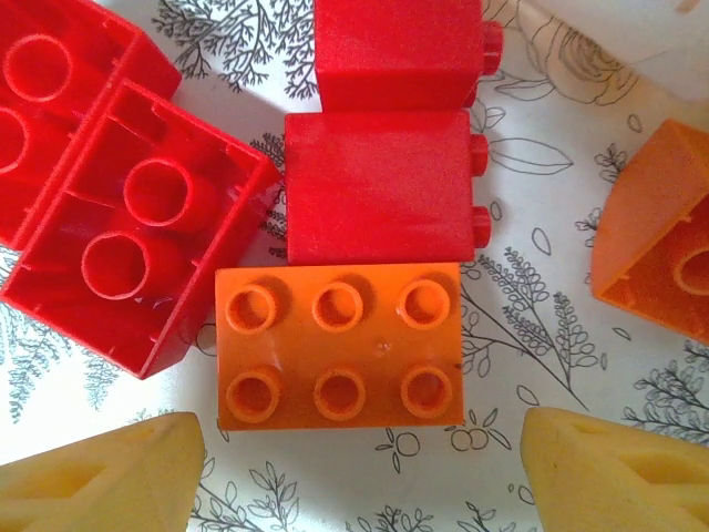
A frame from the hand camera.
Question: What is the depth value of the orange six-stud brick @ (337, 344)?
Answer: 0.082 metres.

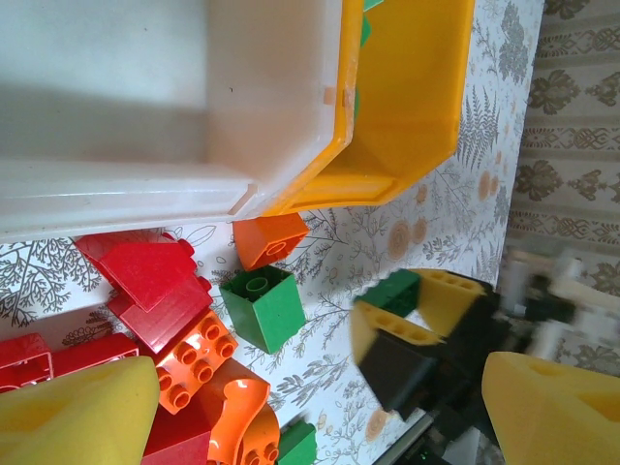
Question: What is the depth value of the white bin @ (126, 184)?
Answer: 0.131 metres.

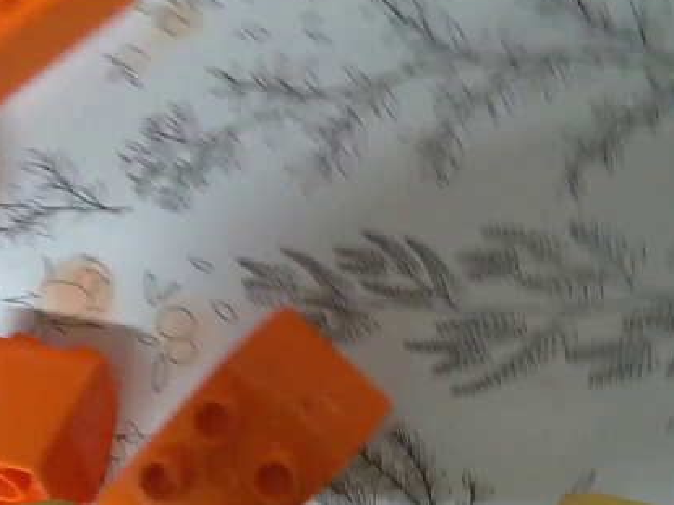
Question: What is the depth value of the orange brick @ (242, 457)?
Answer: 0.120 metres.

